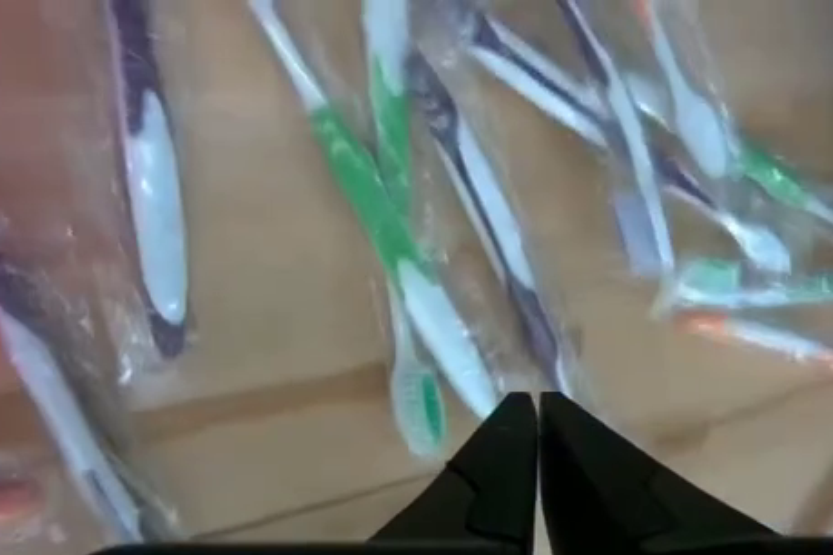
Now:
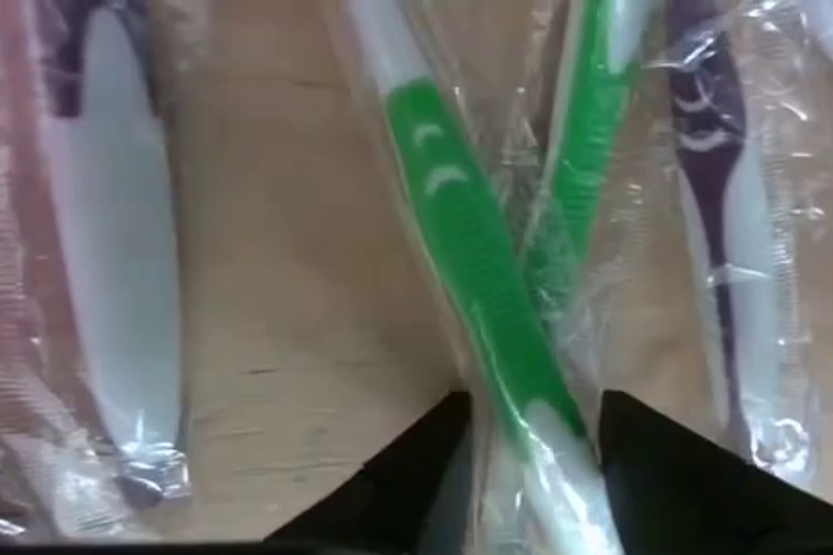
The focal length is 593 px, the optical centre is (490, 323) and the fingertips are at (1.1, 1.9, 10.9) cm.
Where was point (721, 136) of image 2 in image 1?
[447, 121]
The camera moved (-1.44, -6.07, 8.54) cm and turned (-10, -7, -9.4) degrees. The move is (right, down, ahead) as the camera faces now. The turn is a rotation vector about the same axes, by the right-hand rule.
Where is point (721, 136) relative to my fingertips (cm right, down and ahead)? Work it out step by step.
Match in image 1: (447, 121)
Lens distortion: small
With the camera's turn undone = (447, 121) rotated by (10, 7, 9.4) degrees = (564, -2)
Parallax in x = 564 - 721 = -157 px
Pixels from centre = 564 - 490 = 74 px
Depth = (focal length × move right - pixels from centre × move ahead) / parallax = (593 × (-1.44) - 74 × 8.54) / (-157) = (-853.92 - 631.96) / (-157) = -1485.88 / (-157) = 9.5 cm
Right of the camera = (x - centre x) × depth / focal length = (721 - 490) × 9.5 / 593 = 3.7 cm
Down from the camera = (y - centre y) × depth / focal length = (136 - 323) × 9.5 / 593 = -3.0 cm
From the fingertips = (right, down, depth) - fingertips = (3.7, -3.0, 9.5) - (1.1, 1.9, 10.9) = (2.6, -4.9, -1.4) cm
Between the fingers? no
